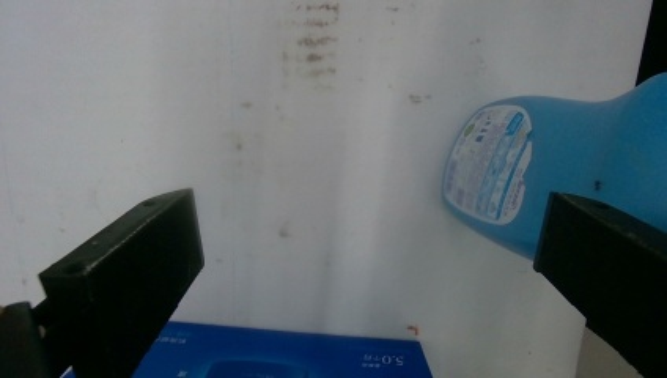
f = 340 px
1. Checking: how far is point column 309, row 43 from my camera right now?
about 24.9 centimetres
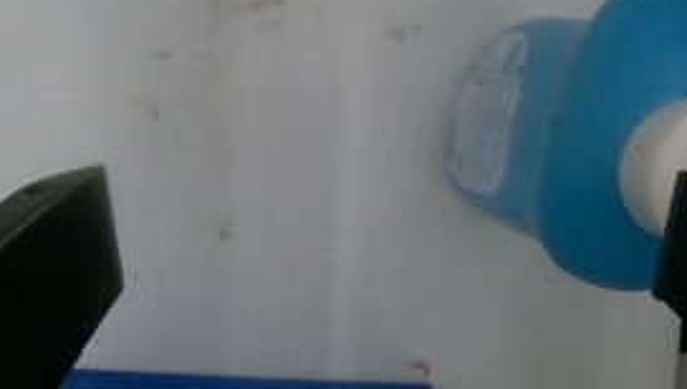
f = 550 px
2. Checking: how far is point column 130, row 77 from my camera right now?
about 29.3 centimetres
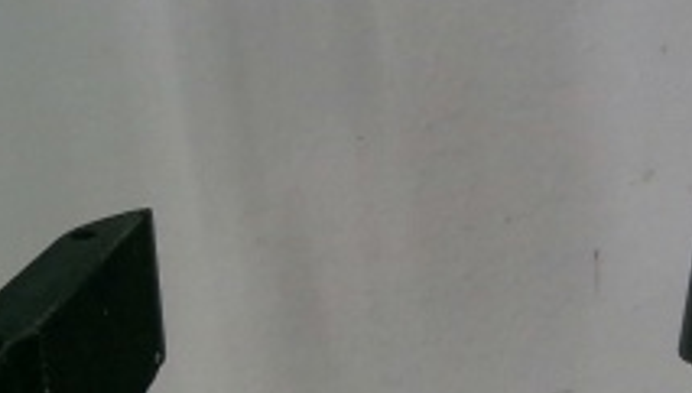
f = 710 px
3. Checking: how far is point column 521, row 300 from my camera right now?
about 20.5 centimetres
